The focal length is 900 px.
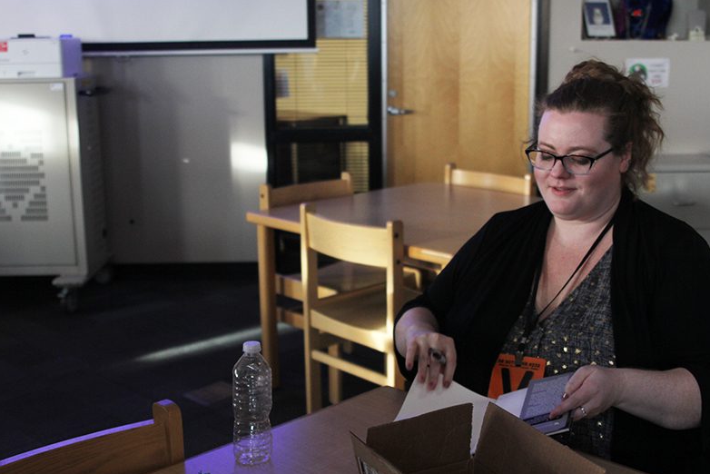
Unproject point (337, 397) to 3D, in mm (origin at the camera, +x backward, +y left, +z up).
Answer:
(-3360, 66, -600)

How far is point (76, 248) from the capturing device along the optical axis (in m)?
4.74

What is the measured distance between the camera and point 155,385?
3.65 m

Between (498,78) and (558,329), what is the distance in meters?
3.83

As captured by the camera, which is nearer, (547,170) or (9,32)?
(547,170)

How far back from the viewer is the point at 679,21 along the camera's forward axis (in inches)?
218

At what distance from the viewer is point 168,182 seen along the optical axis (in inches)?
211

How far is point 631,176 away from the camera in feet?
5.75

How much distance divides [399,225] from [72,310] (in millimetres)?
2586

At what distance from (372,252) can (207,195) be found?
111 inches

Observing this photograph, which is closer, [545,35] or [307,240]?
[307,240]

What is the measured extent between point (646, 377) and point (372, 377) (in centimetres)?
150

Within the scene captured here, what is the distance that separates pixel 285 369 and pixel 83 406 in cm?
84

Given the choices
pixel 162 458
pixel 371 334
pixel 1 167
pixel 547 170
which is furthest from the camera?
pixel 1 167

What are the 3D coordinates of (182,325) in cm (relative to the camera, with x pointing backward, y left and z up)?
(-442, 85, -43)

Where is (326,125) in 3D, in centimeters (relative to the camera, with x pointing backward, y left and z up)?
(-538, 17, 66)

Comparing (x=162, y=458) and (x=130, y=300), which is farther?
(x=130, y=300)

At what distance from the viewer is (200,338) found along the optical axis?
422 cm

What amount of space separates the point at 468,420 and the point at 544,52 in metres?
4.34

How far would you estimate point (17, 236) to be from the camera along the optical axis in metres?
4.73

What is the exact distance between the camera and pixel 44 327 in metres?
4.43

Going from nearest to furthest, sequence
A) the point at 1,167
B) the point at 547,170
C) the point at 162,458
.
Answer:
the point at 162,458 < the point at 547,170 < the point at 1,167

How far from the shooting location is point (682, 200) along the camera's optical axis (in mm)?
4925
